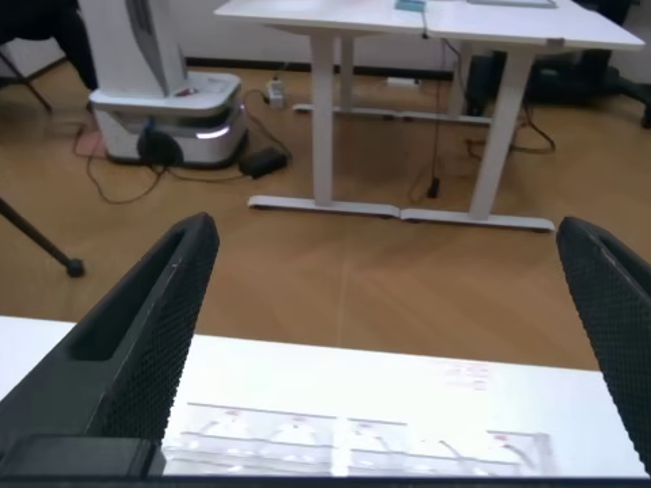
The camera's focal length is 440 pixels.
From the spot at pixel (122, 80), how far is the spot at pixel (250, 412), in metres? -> 1.957 m
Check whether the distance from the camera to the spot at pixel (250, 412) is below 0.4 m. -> yes
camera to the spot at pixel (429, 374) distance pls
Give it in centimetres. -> 34.1 cm
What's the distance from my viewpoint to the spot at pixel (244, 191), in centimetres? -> 185.6 cm
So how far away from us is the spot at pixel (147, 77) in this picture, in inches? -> 72.2 in
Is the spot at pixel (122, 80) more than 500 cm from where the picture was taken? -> no
